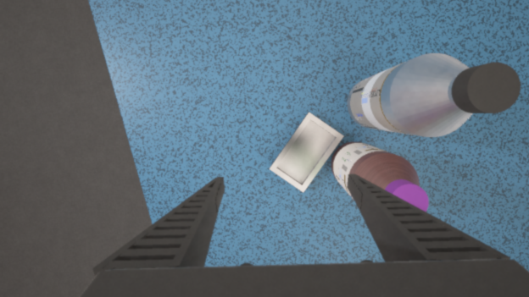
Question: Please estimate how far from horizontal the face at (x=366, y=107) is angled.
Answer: 90°

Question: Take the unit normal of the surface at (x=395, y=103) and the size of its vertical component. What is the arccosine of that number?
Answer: 60°

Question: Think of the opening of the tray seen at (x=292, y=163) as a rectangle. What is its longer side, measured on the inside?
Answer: 8.0 centimetres

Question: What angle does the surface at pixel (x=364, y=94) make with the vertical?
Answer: 0°

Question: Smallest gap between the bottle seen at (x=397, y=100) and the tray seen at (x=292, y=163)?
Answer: 2.6 centimetres

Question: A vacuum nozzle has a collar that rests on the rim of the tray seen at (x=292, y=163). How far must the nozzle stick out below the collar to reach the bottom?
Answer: 0.8 centimetres

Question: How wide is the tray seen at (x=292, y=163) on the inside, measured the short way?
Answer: 4.2 centimetres

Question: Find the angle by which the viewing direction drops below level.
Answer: 81°

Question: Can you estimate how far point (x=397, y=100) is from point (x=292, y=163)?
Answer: 16.8 centimetres

